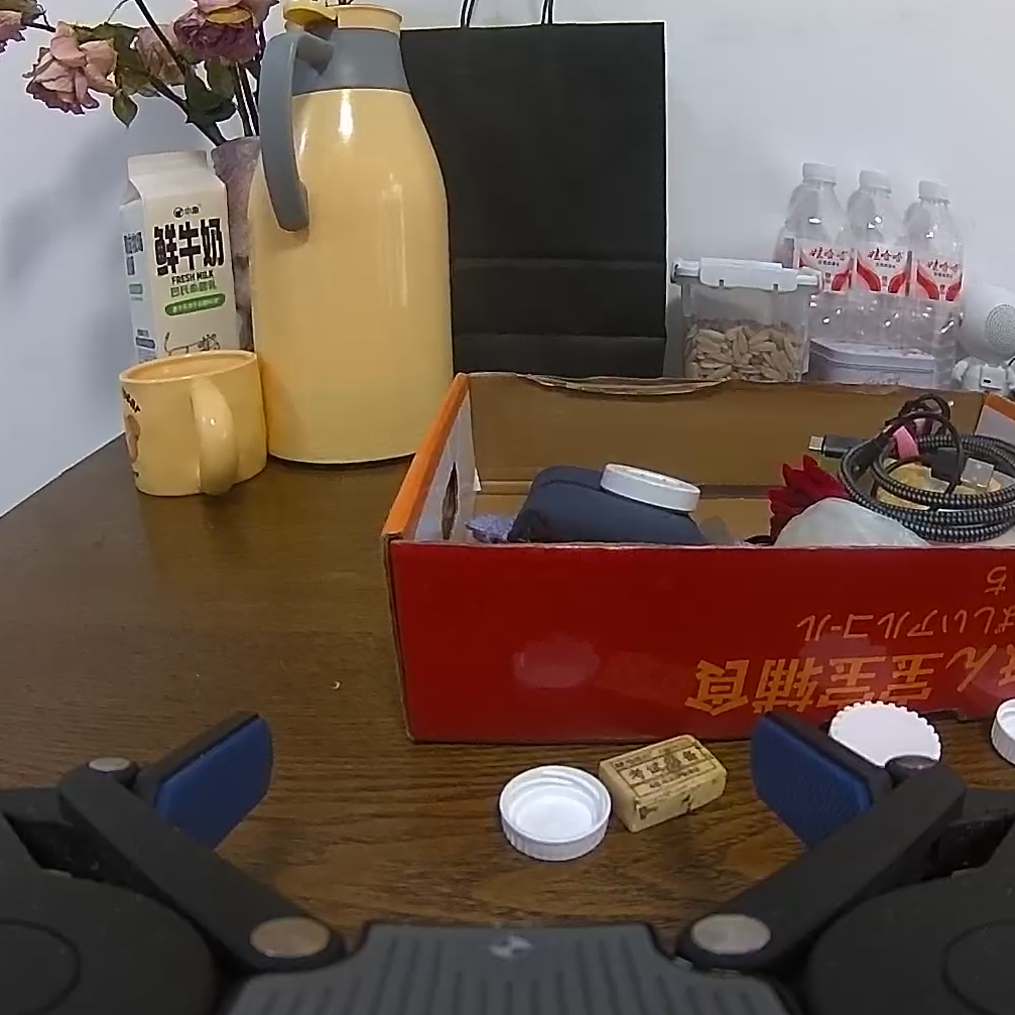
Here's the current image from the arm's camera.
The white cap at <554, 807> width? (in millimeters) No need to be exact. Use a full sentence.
Side to side, the width of the white cap at <554, 807> is about 30 mm.
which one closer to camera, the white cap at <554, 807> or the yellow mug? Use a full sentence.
Looking at the white cap at <554, 807> and the yellow mug, the camera sits closer to the white cap.
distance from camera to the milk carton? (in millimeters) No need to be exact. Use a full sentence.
The milk carton is at a depth of 494 mm.
